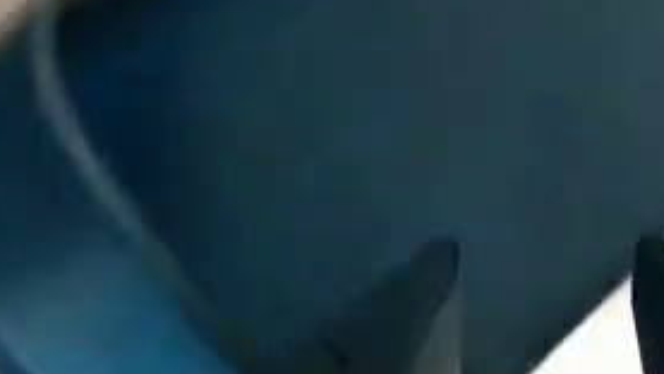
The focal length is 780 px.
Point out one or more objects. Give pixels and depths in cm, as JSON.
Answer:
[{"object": "black slide", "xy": [511, 65], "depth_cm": 13.1}]

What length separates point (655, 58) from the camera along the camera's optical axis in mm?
130

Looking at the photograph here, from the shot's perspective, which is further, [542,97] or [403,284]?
[542,97]

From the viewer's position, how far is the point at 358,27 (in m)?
0.13

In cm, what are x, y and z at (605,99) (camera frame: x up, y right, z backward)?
(1.5, 4.8, -13.1)

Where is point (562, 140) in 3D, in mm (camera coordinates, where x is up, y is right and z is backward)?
(8, 40, -132)

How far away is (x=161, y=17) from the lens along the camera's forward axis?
13.7 centimetres

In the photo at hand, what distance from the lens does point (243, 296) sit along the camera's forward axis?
0.436 ft

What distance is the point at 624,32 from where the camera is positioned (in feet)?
0.42

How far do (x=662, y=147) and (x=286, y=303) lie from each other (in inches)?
2.78

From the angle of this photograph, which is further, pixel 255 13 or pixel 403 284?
pixel 255 13

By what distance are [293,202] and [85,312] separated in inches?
1.36

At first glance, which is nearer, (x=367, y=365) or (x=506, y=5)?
(x=367, y=365)

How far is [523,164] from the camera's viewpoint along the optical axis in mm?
132

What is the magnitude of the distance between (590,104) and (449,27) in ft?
0.09

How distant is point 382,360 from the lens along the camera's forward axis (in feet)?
0.23

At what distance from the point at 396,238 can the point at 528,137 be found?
29 millimetres

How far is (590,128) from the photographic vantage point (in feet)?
0.43
